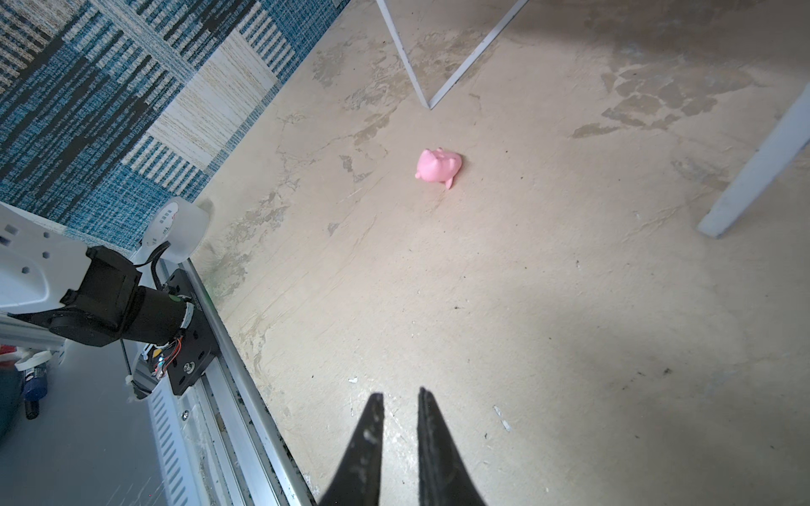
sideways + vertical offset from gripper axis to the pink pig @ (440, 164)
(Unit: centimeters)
Right: 4.0 cm; up: 3.4 cm.
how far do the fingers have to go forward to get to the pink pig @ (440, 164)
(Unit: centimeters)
21.1 cm.
